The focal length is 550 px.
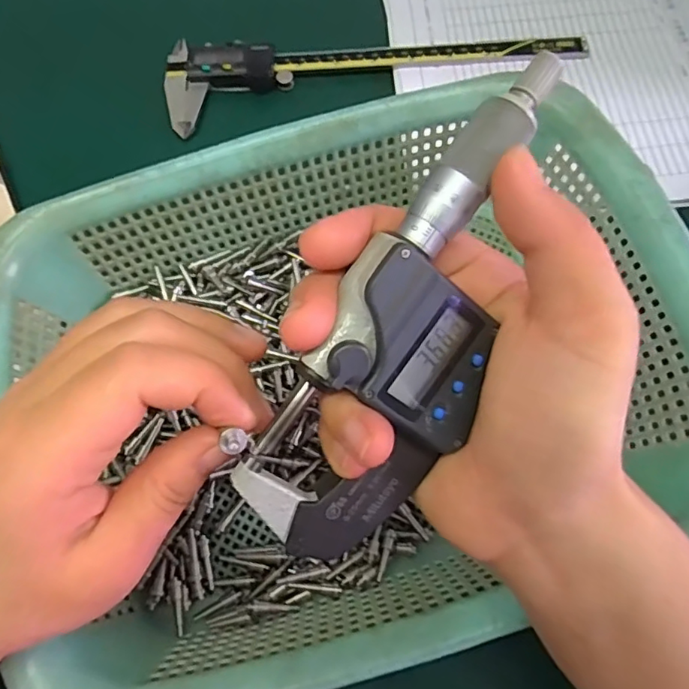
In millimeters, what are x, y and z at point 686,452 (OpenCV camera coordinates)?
(143, 45, 229)

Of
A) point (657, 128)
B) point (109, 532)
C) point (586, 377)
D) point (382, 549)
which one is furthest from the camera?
point (657, 128)

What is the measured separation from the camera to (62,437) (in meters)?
0.138

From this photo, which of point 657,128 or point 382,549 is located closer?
point 382,549

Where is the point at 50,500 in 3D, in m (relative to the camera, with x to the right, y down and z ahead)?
(-0.075, 0.040, 0.140)

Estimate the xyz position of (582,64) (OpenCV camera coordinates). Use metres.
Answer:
(0.158, -0.186, 0.363)

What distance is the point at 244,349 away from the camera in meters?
0.182

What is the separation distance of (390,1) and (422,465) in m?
0.352

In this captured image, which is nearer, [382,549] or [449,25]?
[382,549]

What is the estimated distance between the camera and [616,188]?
24.1cm

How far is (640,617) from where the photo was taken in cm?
14.9

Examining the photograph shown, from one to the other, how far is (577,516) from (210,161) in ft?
0.701

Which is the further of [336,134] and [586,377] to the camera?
[336,134]

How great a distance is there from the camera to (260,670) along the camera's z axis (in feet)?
0.622

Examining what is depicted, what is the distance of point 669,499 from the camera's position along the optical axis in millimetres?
227

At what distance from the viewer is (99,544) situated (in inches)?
6.10

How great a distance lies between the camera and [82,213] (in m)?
0.260

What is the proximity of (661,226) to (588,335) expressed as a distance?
0.128m

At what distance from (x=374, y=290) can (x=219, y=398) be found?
0.053 m

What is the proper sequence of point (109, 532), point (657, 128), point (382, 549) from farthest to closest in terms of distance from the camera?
point (657, 128)
point (382, 549)
point (109, 532)

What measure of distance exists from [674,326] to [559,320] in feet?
0.408

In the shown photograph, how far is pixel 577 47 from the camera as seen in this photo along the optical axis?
1.196 feet

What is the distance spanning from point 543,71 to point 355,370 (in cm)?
10.0
